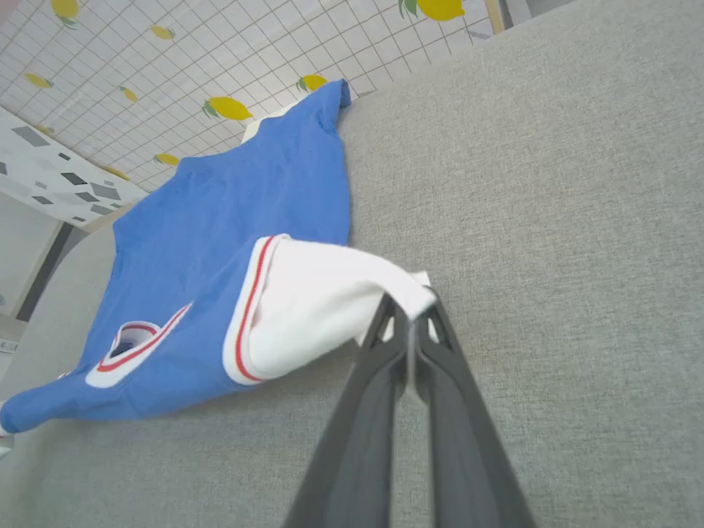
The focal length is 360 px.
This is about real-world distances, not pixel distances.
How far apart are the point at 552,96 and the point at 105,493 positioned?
1.527ft

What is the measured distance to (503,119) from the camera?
24.6cm

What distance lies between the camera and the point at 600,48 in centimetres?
23.1

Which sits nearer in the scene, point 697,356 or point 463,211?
point 697,356

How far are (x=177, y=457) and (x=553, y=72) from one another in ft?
1.294

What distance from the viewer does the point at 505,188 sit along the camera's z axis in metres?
0.218

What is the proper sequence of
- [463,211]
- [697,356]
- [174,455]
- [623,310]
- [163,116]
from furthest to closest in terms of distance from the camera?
[163,116], [174,455], [463,211], [623,310], [697,356]

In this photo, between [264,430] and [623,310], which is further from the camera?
[264,430]

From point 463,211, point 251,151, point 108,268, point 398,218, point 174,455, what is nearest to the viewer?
point 463,211

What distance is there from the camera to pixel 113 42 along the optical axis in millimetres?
859

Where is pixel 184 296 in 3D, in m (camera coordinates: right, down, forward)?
(-0.150, 0.029, 0.348)

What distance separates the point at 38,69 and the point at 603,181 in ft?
4.149

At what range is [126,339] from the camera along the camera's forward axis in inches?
12.40

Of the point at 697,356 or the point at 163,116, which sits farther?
the point at 163,116

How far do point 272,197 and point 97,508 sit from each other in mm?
299

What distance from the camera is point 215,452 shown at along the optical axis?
261 mm

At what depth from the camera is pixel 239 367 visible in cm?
16.0

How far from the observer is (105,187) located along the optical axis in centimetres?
137.2

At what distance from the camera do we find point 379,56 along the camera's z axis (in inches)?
31.63

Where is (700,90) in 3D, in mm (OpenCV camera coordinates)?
(200, -101, 179)

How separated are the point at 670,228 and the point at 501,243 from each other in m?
0.083

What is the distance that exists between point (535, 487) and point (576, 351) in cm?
6.3

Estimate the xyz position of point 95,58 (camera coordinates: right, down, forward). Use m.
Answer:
(-0.604, -0.488, 0.903)
